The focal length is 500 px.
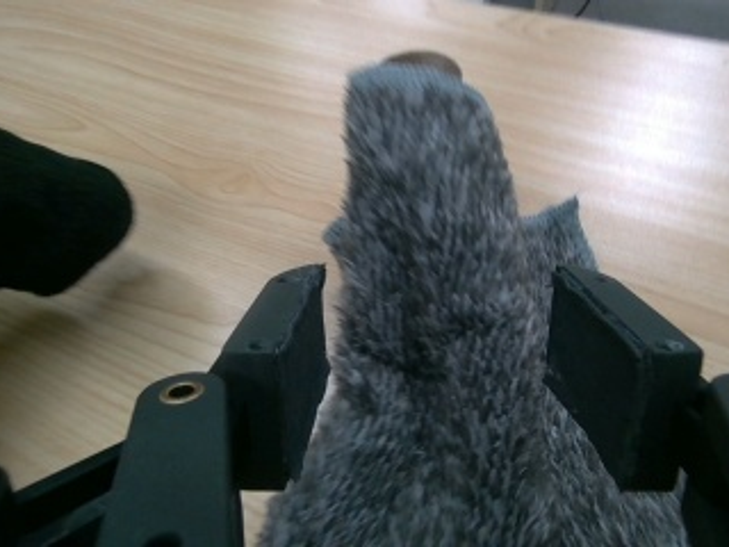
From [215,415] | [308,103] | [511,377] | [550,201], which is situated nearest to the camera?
[215,415]

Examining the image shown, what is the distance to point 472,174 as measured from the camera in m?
0.121

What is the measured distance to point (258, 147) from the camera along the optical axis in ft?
0.812

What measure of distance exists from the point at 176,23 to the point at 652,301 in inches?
12.76

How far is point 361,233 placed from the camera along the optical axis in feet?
0.431

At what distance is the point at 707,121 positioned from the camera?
221 millimetres

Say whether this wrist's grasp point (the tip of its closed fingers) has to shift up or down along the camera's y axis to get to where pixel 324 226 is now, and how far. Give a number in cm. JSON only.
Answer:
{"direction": "up", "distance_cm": 2.6}

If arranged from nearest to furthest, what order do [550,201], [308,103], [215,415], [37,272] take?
[215,415] < [37,272] < [550,201] < [308,103]

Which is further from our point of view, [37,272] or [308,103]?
[308,103]

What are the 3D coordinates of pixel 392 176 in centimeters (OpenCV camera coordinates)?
(0.7, -2.4, 12.4)

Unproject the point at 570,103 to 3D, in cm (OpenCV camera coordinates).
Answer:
(10.3, -8.5, 23.9)

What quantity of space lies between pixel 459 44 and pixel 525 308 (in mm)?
227

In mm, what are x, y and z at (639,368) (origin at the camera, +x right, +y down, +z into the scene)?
(39, 13, 67)

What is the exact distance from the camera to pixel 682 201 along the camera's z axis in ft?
0.646

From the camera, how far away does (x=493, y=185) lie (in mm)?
118

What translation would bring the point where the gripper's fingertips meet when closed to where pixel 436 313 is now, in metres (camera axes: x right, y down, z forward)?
(0.001, 0.003, 0.010)

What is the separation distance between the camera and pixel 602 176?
0.210 meters

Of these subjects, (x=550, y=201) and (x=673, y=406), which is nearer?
(x=673, y=406)

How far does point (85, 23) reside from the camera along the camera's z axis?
341 millimetres

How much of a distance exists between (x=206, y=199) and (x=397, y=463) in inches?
6.23

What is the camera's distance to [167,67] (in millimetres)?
299

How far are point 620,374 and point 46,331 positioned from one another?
0.674 feet

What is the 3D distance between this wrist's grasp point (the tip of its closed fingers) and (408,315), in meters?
0.017

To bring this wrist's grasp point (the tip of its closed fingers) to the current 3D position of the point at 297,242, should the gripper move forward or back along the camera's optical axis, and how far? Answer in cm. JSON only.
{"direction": "forward", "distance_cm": 9.8}

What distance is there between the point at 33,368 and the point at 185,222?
0.080 metres

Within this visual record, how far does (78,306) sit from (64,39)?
223mm

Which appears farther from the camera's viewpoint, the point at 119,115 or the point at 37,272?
the point at 119,115
